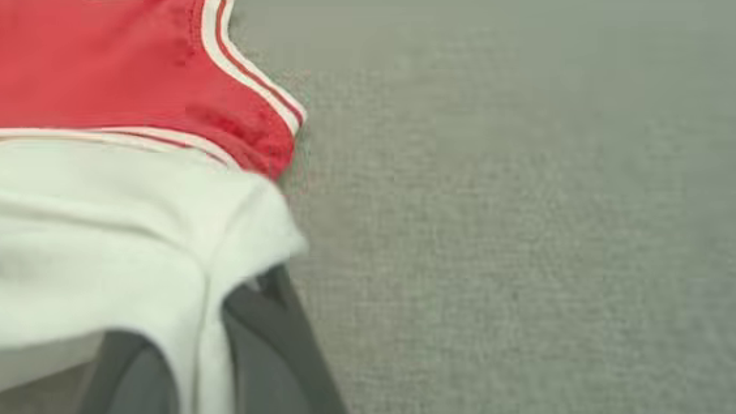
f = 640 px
What depth would a depth sensor at the camera report for the spot at pixel <376, 81> (centimetres)?
29
I'm trying to figure out how much farther back the spot at pixel <615, 227> is than the spot at pixel <359, 278>. Any idea (centimetres)?
4
How far would I have to move to get from the spot at pixel <615, 227> to the spot at pixel <359, 389> in a straight line (centimetres)?
11
Camera-to-spot at pixel <352, 246> range (centimetres)?
21
Of the spot at pixel <429, 107> and the spot at pixel <676, 332>, is the latter farther from the camera? True or false?
False
How far is the spot at pixel <359, 389> from me, looking through this camera (centimetres)?
18
